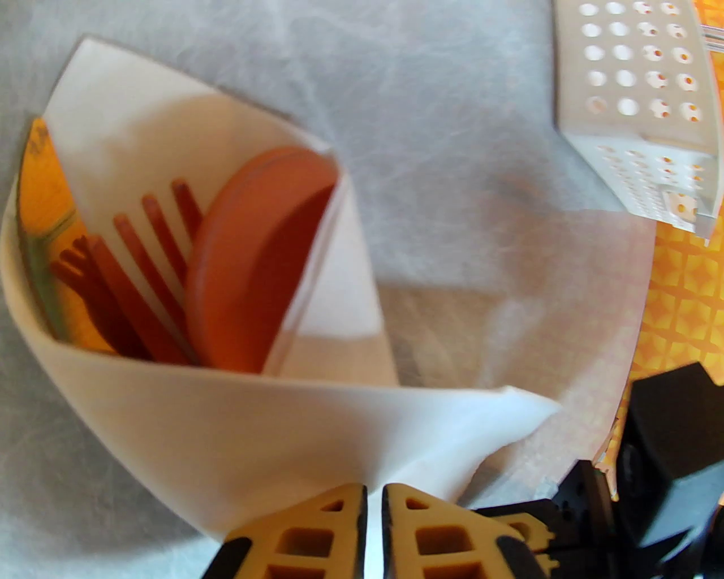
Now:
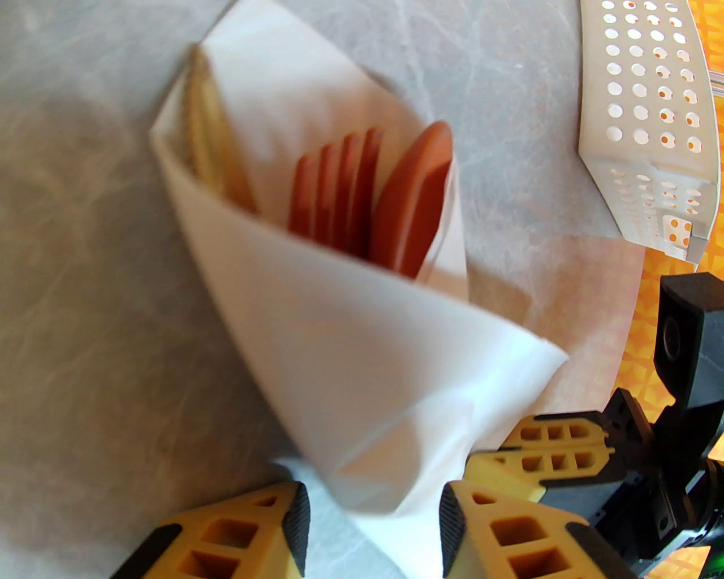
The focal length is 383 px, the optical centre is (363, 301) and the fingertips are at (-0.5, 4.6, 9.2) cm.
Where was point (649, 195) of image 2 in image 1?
[645, 171]
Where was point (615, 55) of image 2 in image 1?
[592, 14]
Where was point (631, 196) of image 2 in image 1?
[625, 172]
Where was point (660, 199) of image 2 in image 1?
[658, 175]
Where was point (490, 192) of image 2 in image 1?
[432, 202]
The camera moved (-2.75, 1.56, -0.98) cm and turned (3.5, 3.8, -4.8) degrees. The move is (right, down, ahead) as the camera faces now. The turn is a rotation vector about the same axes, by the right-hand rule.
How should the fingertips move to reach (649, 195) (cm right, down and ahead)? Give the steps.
Match in image 1: (645, 171)
Lens distortion: too large to triangulate
Depth ≈ 16.0 cm
Right of the camera ≈ 16.2 cm
Down from the camera ≈ -6.0 cm
Offset = (right, down, depth) − fingertips = (16.2, -6.0, 16.0) − (-0.5, 4.6, 9.2) = (16.7, -10.6, 6.8) cm
Is that point where the fingertips would close? no
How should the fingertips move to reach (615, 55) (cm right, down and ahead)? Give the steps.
Match in image 1: (592, 14)
Lens distortion: too large to triangulate
Depth ≈ 13.6 cm
Right of the camera ≈ 14.0 cm
Down from the camera ≈ -13.8 cm
Offset = (right, down, depth) − fingertips = (14.0, -13.8, 13.6) − (-0.5, 4.6, 9.2) = (14.5, -18.4, 4.4) cm
Is that point where the fingertips would close? no
